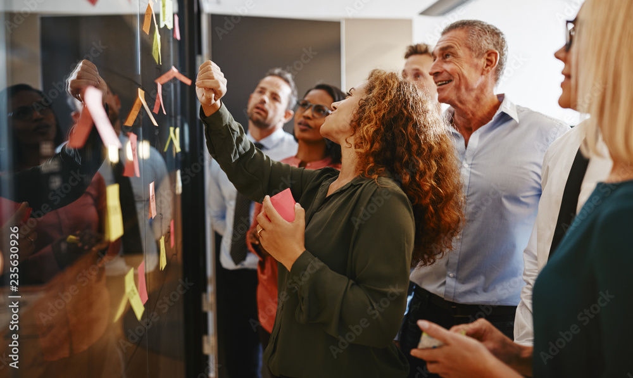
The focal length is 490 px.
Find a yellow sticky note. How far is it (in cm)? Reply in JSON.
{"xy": [113, 213], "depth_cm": 63.8}
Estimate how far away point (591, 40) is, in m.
0.581
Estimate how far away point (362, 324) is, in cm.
79.8
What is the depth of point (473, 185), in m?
1.272
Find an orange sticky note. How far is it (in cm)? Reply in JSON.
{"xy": [100, 116], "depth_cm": 58.9}
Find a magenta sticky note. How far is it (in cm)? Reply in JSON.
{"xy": [142, 283], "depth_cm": 85.3}
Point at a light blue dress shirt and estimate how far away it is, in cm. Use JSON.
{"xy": [494, 208], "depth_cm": 124.2}
